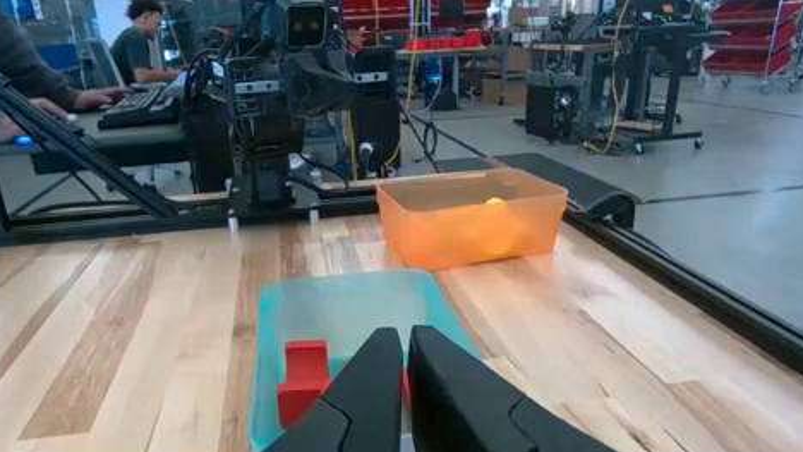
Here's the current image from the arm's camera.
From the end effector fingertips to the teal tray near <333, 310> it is 31.6 centimeters.
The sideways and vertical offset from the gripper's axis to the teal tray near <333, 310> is 2.6 centimeters to the left and 13.2 centimeters down.
